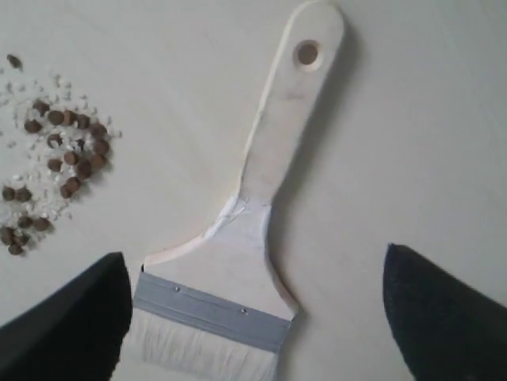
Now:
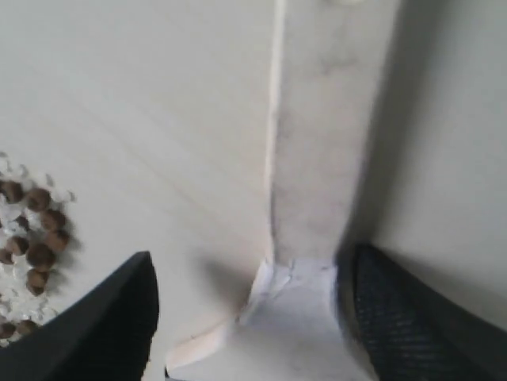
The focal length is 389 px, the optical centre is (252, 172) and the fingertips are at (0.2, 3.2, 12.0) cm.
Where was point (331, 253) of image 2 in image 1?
[270, 197]
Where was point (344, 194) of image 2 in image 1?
[284, 163]
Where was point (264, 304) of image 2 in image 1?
[225, 223]
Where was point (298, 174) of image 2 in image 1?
[264, 146]
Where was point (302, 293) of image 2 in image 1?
[248, 219]
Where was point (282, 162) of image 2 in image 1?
[257, 138]
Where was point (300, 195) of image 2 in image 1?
[262, 159]
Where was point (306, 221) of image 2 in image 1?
[261, 174]
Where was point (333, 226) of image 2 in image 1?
[275, 180]
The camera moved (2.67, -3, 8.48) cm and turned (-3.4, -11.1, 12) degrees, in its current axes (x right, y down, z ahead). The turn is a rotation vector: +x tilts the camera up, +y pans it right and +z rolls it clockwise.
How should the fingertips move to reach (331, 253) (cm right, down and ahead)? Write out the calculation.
In image 1: (270, 197)
Lens distortion: small
Without the rotation = (270, 197) rotated by (3.4, 11.1, -12) degrees = (349, 162)
Disparity in y = 162 - 253 = -91 px
Pixels from centre = 162 - 172 = -10 px
Depth = (focal length * move down - pixels from centre * move ahead) / disparity = (389 * (-3) - (-10) * 8.48) / (-91) = (-1167 - (-84.8)) / (-91) = -1082.2 / (-91) = 11.9 cm
Right of the camera = (x - centre x) * depth / focal length = (331 - 252) * 11.9 / 389 = 2.4 cm
Down from the camera = (y - centre y) * depth / focal length = (253 - 172) * 11.9 / 389 = 2.5 cm
From the fingertips = (right, down, depth) - fingertips = (2.4, 2.5, 11.9) - (0.2, 3.2, 12.0) = (2.2, -0.7, -0.1) cm
Between the fingers? maybe
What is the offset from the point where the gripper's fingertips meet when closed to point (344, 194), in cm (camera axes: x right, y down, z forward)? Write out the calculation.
In image 1: (284, 163)
Lens distortion: small
Without the rotation = (284, 163) rotated by (3.4, 11.1, -12) degrees = (357, 124)
Disparity in y = 124 - 194 = -70 px
Pixels from centre = 124 - 172 = -48 px
Depth = (focal length * move down - pixels from centre * move ahead) / disparity = (389 * (-3) - (-48) * 8.48) / (-70) = (-1167 - (-407.04)) / (-70) = -759.96 / (-70) = 10.9 cm
Right of the camera = (x - centre x) * depth / focal length = (344 - 252) * 10.9 / 389 = 2.6 cm
Down from the camera = (y - centre y) * depth / focal length = (194 - 172) * 10.9 / 389 = 0.6 cm
From the fingertips = (right, down, depth) - fingertips = (2.6, 0.6, 10.9) - (0.2, 3.2, 12.0) = (2.4, -2.6, -1.1) cm
Between the fingers? no
